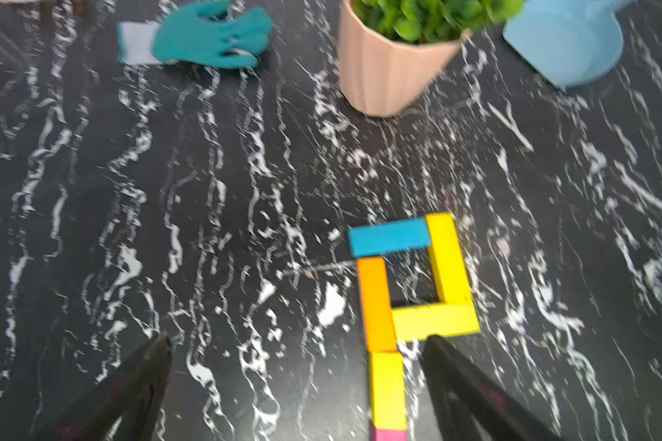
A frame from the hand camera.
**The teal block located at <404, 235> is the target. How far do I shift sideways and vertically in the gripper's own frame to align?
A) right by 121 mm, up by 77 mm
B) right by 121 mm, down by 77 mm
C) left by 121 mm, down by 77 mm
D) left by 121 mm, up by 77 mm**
B) right by 121 mm, down by 77 mm

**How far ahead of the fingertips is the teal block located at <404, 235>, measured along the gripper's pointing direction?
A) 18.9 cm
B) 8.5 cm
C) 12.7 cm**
A) 18.9 cm

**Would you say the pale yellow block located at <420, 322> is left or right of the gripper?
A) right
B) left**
A) right

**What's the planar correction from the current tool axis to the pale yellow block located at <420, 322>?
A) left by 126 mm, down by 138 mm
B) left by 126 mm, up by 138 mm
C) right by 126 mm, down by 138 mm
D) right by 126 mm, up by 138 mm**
C) right by 126 mm, down by 138 mm

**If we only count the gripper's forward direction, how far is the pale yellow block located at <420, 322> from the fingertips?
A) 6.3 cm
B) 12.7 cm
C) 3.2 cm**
B) 12.7 cm

